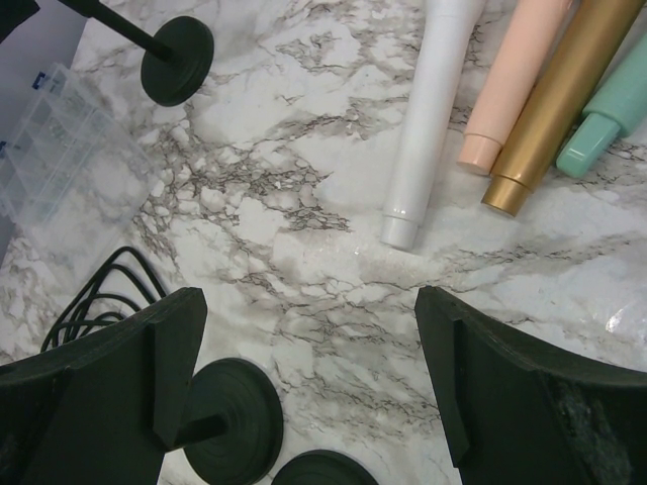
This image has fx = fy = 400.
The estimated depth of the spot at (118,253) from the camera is 0.470 m.
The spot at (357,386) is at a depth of 0.311 m.
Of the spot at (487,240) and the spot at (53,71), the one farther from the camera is the spot at (53,71).
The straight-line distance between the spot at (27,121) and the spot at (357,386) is 0.595 m.
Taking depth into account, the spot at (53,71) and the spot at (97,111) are 0.118 m apart.
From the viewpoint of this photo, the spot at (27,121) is 0.565 m away.
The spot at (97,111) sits 0.519 m from the camera.
